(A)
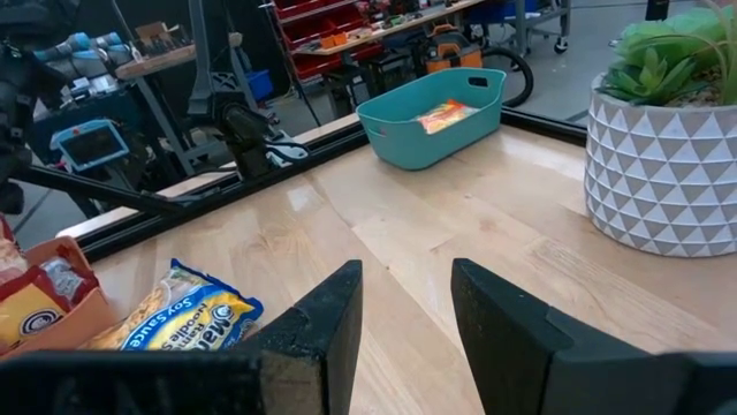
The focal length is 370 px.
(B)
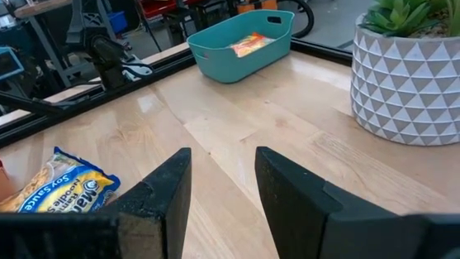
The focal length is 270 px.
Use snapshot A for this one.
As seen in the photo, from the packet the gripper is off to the right.
